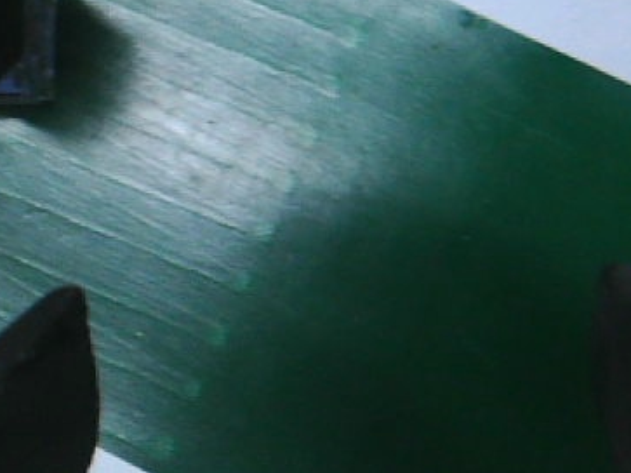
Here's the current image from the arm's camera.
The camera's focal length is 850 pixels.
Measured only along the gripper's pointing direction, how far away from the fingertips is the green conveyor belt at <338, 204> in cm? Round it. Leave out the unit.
11
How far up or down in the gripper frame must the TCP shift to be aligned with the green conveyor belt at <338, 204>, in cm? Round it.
3 down
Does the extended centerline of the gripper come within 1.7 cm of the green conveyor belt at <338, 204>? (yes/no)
no
